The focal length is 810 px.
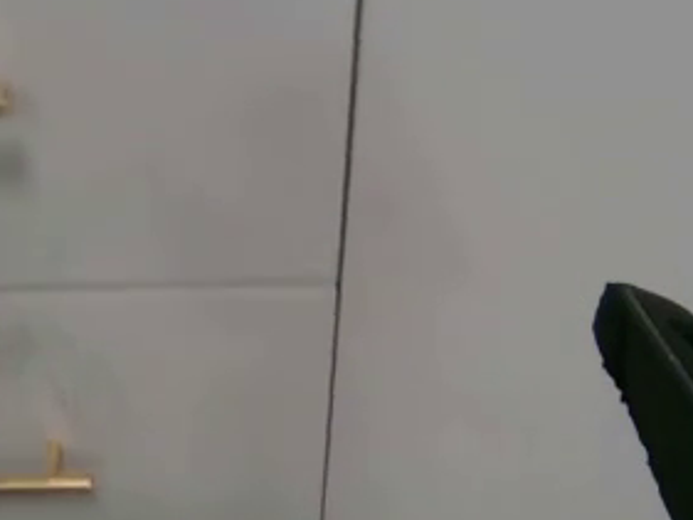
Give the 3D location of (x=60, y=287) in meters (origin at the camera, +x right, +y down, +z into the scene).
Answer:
(-0.132, 0.012, 0.359)

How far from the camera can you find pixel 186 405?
41.9 cm

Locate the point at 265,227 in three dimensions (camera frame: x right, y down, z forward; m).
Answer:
(-0.037, -0.014, 0.353)

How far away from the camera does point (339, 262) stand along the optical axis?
37.2 centimetres

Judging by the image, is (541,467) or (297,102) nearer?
(297,102)

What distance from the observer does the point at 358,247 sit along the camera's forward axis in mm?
366

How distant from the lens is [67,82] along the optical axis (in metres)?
0.299

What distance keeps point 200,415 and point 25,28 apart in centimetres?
22.2

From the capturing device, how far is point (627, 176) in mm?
358

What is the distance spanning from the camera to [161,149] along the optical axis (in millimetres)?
322

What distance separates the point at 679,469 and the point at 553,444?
385mm

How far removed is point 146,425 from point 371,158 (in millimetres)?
197

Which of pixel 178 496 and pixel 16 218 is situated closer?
pixel 16 218

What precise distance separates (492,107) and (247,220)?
0.359 feet

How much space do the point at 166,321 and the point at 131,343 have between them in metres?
0.023

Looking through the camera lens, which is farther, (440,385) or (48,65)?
(440,385)

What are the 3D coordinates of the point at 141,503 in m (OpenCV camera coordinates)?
(-0.125, 0.148, 0.469)

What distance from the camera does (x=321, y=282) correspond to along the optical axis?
376 millimetres

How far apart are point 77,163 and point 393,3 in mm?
137

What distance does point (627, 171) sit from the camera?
1.167 ft

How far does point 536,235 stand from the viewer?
1.228 ft
